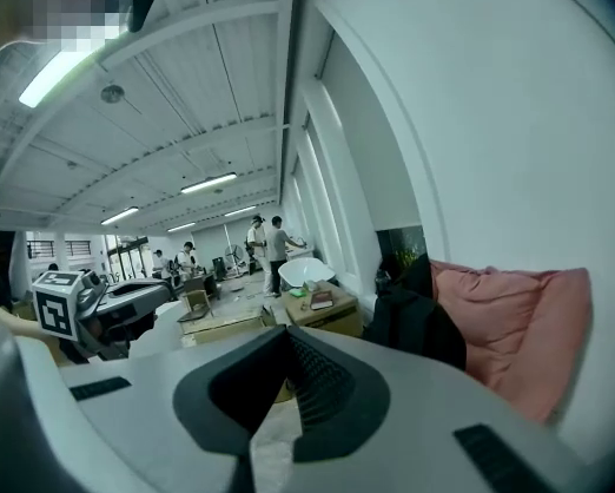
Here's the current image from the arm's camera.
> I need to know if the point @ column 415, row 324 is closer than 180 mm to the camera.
Nope
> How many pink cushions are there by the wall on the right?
There is one pink cushion.
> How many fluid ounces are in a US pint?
There are 16 US fluid ounces in a US pint.
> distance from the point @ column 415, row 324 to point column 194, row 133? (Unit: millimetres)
About 3296 mm
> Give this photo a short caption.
Gripper view of a busy workroom
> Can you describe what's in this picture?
A wide-angle view past a gripper's dark fingertips shows a long white room with people standing in the background, boxes on the floor, and a pink cushion against the wall at right.
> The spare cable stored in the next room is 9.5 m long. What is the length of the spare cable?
9.5 m
